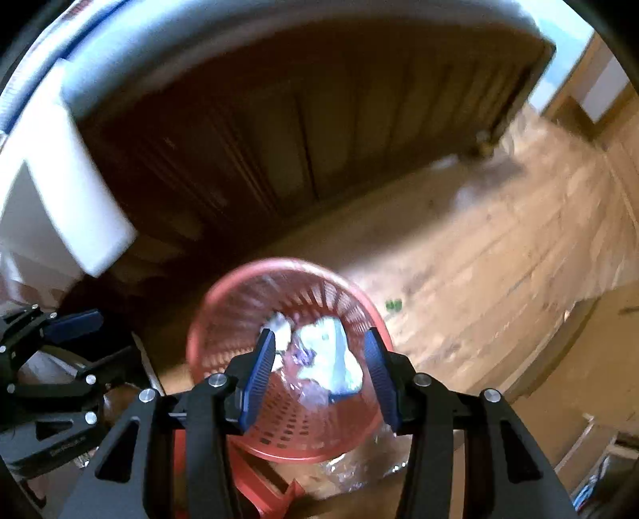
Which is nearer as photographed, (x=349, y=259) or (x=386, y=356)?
(x=386, y=356)

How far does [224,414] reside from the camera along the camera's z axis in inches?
2.61

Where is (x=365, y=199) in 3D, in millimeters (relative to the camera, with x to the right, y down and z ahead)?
(107, -177, 552)

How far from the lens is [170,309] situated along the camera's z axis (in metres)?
0.522

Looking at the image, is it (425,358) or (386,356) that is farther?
(425,358)

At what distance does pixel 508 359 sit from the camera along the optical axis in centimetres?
44.5

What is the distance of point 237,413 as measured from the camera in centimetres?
6.7

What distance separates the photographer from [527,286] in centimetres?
47.8

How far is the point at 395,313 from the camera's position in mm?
502

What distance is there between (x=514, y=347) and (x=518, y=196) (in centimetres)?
43.7

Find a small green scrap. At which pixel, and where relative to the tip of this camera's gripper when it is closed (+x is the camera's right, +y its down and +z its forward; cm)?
[393,306], offset (15.5, 2.9, 37.4)

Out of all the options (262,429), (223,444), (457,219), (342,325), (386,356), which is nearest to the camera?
(223,444)

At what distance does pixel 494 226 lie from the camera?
0.520 metres

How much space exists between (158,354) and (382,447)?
57.5 centimetres

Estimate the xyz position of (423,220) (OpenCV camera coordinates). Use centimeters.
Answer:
(24.1, -12.6, 53.2)

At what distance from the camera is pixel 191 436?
2.02 inches

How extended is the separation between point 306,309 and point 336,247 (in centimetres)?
16.1

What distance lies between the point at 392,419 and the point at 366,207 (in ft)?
1.723
